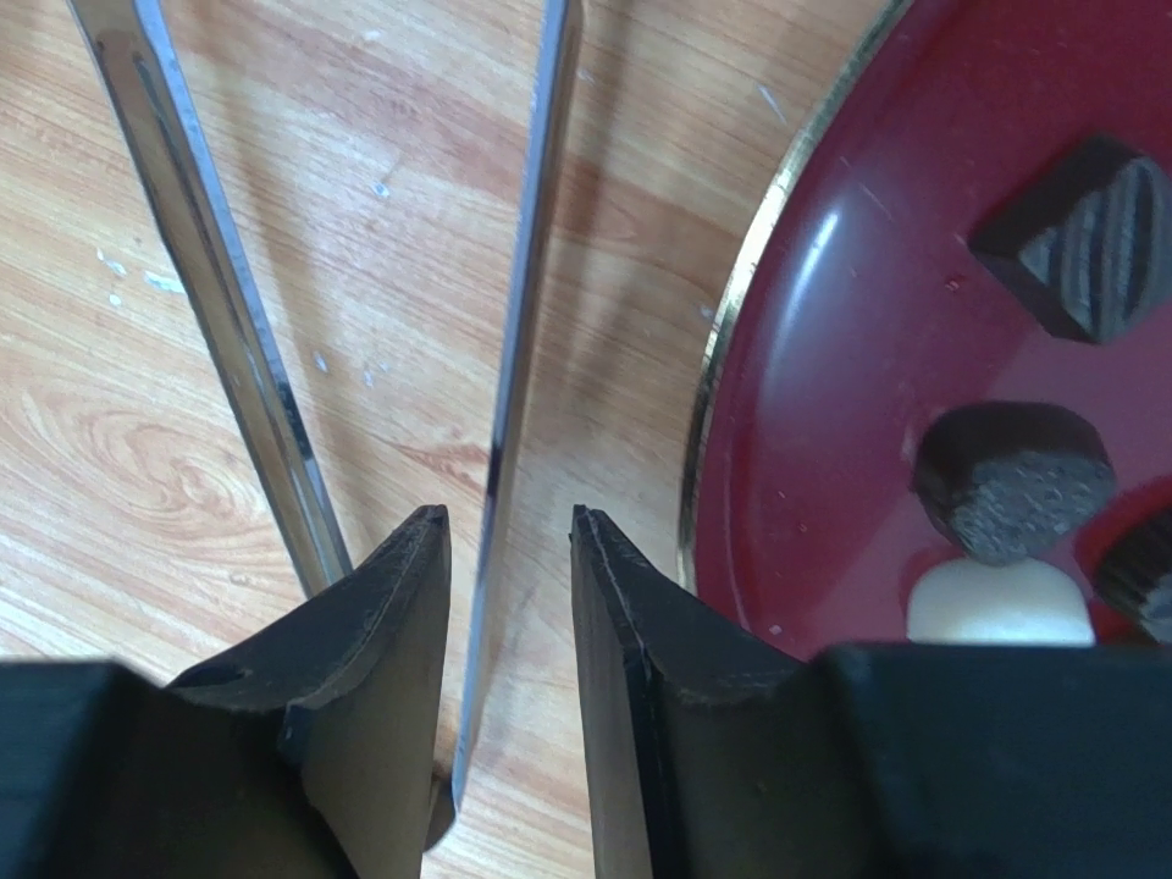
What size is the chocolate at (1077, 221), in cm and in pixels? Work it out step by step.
True span ~ 2.9 cm
Opposite edges: (1038, 174), (1152, 310)
Span in the image = sqrt((1152 - 1038)**2 + (310 - 174)**2) = 177 px
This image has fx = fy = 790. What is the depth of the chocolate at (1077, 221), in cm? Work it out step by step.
Depth = focal length * true span / span in the image = 790 * 2.9 / 177 = 12.9 cm
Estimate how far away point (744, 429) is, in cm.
16.0
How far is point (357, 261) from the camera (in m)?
0.164
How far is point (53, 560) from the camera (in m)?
0.207
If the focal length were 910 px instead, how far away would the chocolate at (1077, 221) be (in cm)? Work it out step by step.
Depth = focal length * true span / span in the image = 910 * 2.9 / 177 = 14.9 cm
